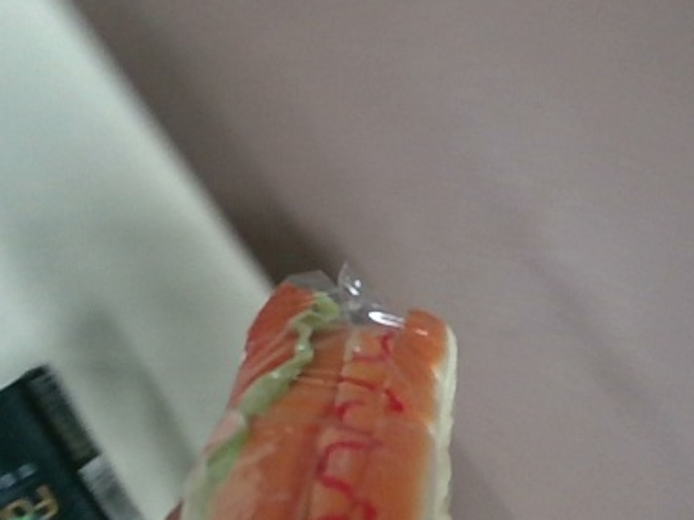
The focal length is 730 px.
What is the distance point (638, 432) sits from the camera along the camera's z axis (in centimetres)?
27.3

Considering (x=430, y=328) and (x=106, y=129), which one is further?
(x=106, y=129)

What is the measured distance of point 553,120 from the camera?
27.0 cm

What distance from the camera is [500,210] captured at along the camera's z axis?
0.892 feet

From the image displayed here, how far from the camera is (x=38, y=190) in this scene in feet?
0.91

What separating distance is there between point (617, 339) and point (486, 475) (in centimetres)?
7.2

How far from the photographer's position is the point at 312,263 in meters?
0.28

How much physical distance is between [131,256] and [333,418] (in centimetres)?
17.3

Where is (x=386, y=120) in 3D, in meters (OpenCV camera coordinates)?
(0.015, -0.052, 0.273)

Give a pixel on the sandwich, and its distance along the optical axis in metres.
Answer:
(339,456), 0.115 metres

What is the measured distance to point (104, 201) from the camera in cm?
27.6

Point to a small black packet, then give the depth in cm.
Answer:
[8, 496], 24.9 cm

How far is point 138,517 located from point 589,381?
17.7 centimetres

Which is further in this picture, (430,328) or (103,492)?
(103,492)

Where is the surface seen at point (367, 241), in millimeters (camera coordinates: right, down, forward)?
(8, -7, 274)

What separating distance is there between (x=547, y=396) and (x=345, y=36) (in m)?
0.15

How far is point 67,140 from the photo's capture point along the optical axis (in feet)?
0.91

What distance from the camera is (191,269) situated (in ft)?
0.90
